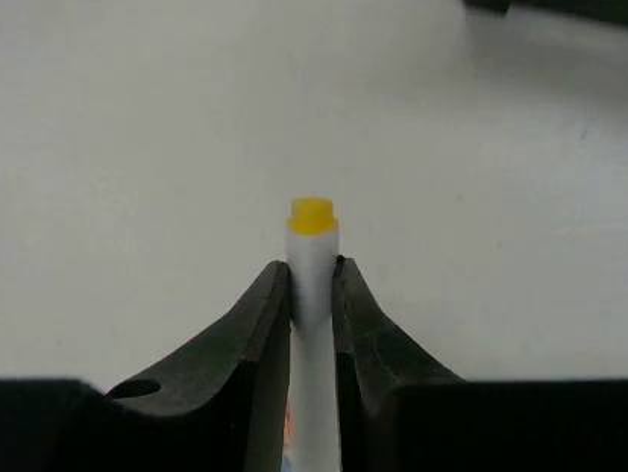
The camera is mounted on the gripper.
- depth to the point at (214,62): 32 centimetres
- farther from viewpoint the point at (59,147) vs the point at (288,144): the point at (59,147)
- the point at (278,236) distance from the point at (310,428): 15 centimetres
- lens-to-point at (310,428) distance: 16 centimetres
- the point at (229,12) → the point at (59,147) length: 14 centimetres
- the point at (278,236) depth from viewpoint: 31 centimetres
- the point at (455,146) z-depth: 27 centimetres
